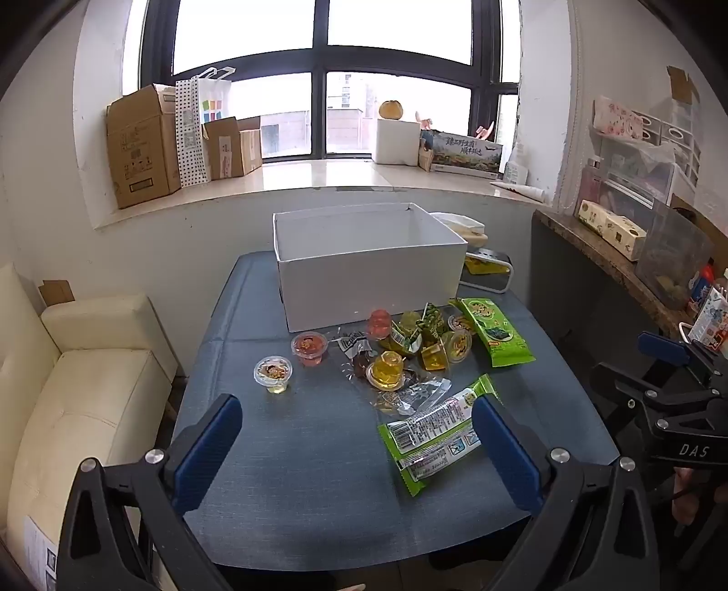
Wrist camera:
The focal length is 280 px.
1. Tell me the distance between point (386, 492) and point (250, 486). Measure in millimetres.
137 mm
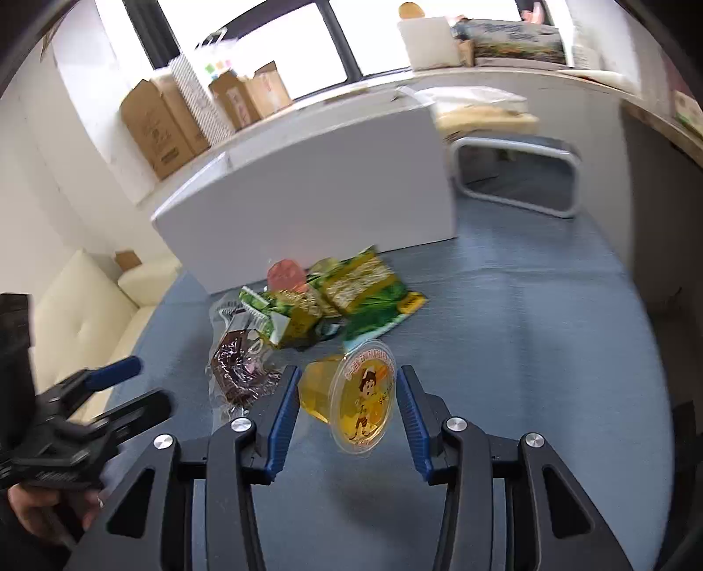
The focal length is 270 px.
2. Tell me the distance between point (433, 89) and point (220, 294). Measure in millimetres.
349 mm
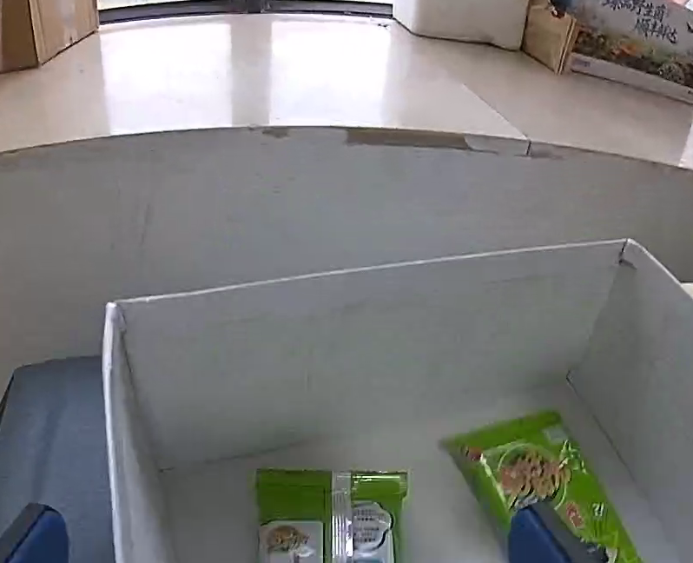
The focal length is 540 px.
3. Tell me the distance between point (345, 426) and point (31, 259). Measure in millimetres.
258 mm
